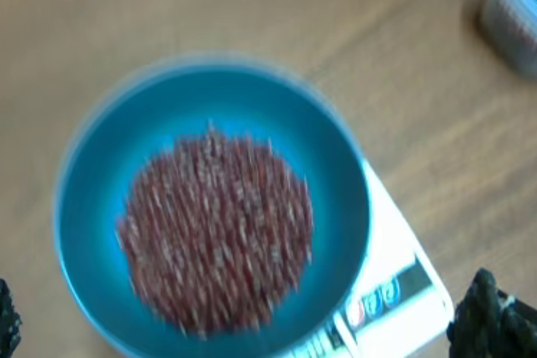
### I'm curious how wide the teal bowl is. (in millimetres) No need to be exact.
171 millimeters

### What distance separates the scale from the camera? (in millimetres) No need to be exact.
309 millimeters

### What's the distance to the teal bowl from the camera position? (in millimetres) No need to be exact.
301 millimeters

